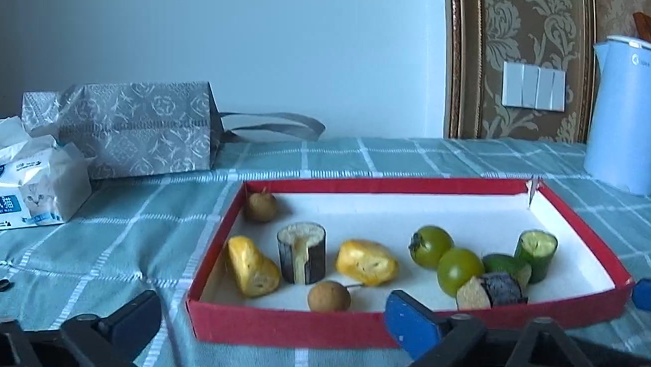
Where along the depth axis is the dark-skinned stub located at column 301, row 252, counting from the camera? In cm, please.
about 25.6 centimetres
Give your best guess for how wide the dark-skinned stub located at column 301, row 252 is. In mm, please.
about 33 millimetres
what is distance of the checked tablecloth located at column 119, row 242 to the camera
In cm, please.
about 33.7 centimetres
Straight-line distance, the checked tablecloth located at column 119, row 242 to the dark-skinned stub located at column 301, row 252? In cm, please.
about 18.6 centimetres
